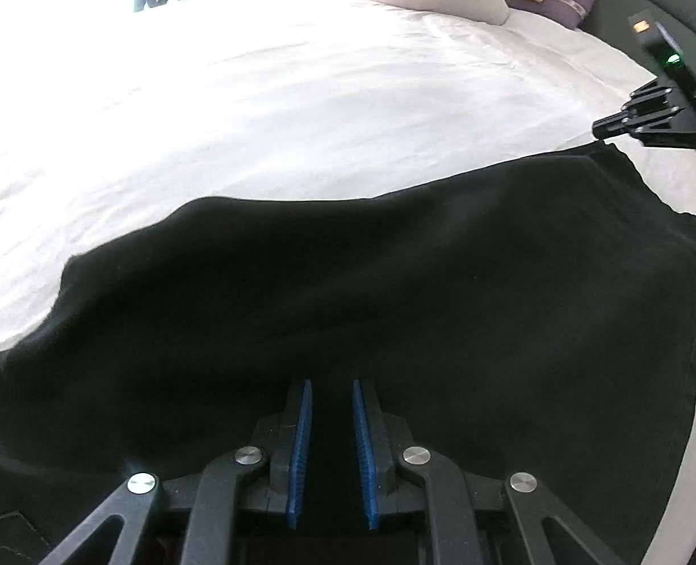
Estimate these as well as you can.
Operator: Estimate depth: pixel 242,138. I need it in inches. A rough figure will do.
Robot: 9 inches
Operator: Find the depth of pixel 452,327. I need it in inches. A rough figure will do.
Robot: 6 inches
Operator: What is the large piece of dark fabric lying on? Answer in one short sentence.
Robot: The dark fabric is lying on a white sheet.
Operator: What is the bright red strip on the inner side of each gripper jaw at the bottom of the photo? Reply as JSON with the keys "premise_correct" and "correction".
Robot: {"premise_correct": false, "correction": "The strips on the inner sides of the gripper jaws are blue, not bright red."}
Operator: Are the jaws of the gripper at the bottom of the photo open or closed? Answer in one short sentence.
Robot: The gripper is open, with a gap between its two jaws.
Operator: The white bed sheet near 227,104 — depth, in inches? A rough figure will do.
Robot: 11 inches
